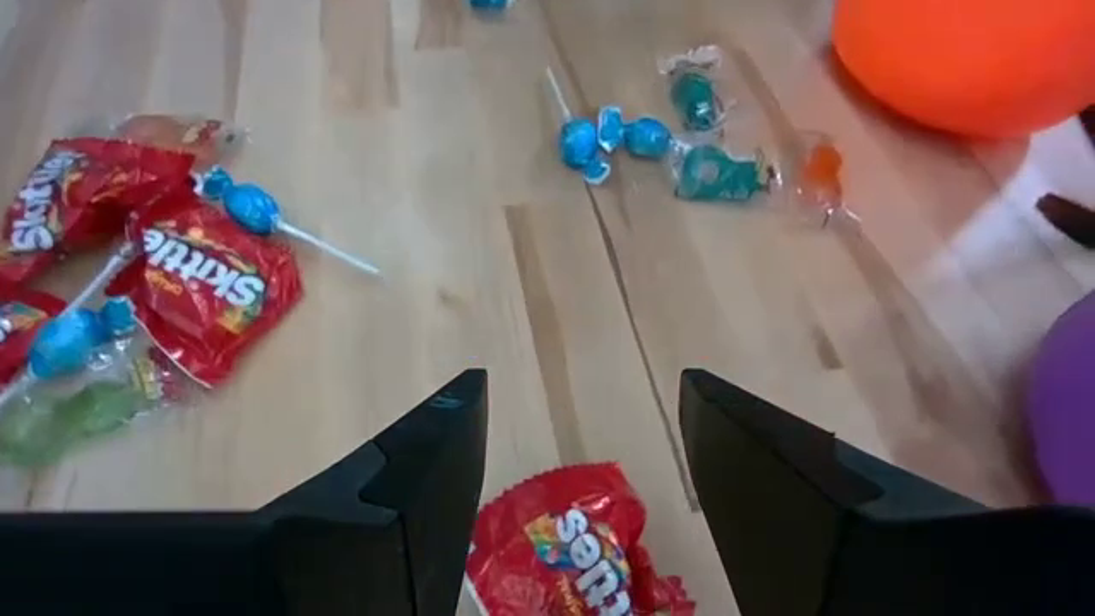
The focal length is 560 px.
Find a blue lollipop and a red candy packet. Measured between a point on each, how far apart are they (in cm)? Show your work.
Blue lollipop: pixel (252, 207), depth ~ 24.1 cm
Red candy packet: pixel (211, 281), depth ~ 22.2 cm
Difference across the image ~ 3.3 cm
Depth difference = 24.1 - 22.2 = 1.9 cm
Total distance = sqrt(difference across the image**2 + depth difference**2) = sqrt(3.3**2 + 1.9**2) = 3.8 cm
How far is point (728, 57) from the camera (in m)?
0.351
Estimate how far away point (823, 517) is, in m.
0.064
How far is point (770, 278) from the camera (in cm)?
26.3
